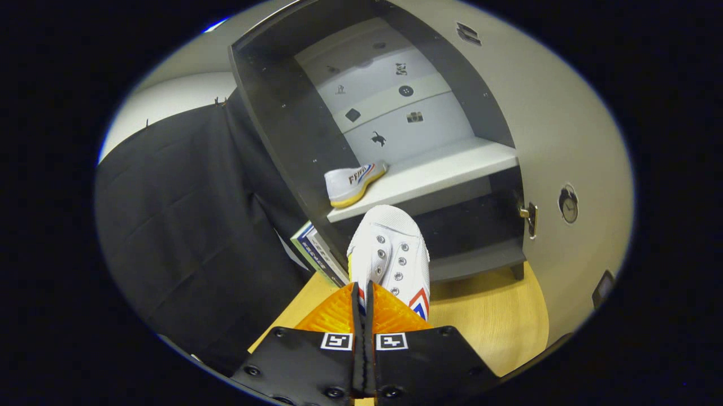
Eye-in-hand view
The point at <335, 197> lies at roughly 307 millimetres from the camera.
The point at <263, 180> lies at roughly 791 millimetres from the camera.
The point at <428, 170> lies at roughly 305 millimetres from the camera.
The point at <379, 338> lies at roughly 64 millimetres from the camera.
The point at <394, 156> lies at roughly 490 millimetres from the camera.
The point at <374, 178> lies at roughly 371 millimetres from the camera.
